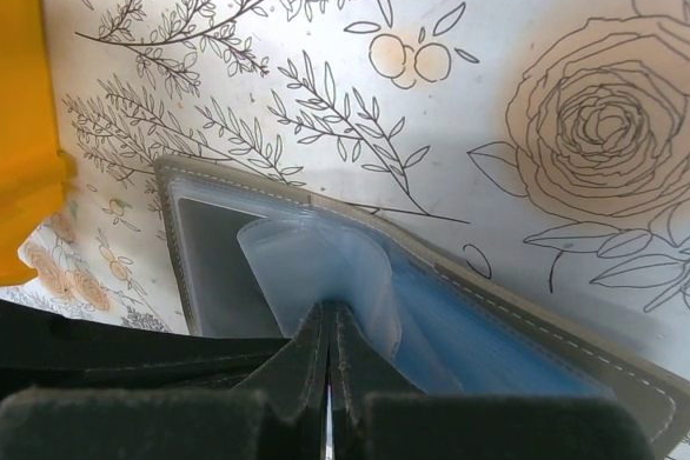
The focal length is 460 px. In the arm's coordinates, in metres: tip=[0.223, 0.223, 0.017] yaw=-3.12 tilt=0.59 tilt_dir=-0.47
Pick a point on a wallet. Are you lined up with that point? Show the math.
Wallet: pixel (265, 248)
Going straight down, the gripper lands at: (339, 304)
Gap right in the picture ≈ -0.025 m
Gap up in the picture ≈ 0.017 m
Picture right, in the arm's axes = (cos(yaw), sin(yaw)) = (cos(-3.12), sin(-3.12)) = (-1.000, -0.022)
Picture up, in the arm's axes = (-sin(yaw), cos(yaw)) = (0.022, -1.000)
Move = gap right × picture right + gap up × picture up = -0.025 × (-1.000, -0.022) + 0.017 × (0.022, -1.000) = (0.025, -0.016) m
New position = tip + move = (0.223, 0.223) + (0.025, -0.016) = (0.248, 0.207) m
Length of the move = √(0.025² + (-0.016)²) = 0.030 m
Lined up (within 0.02 m)? 0.030 ≥ 0.02, so no
